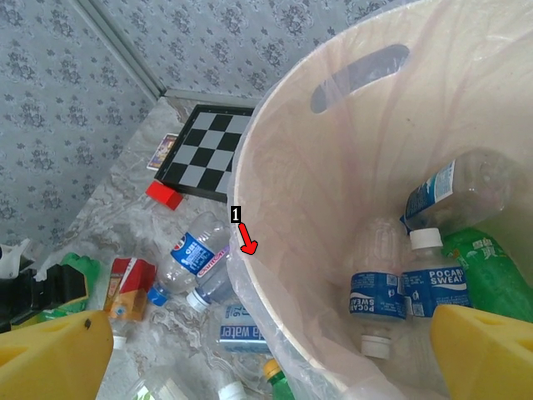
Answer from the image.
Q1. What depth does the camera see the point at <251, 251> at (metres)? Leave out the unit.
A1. 0.173

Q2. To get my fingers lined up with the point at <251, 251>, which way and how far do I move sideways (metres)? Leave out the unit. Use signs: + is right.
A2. -0.010

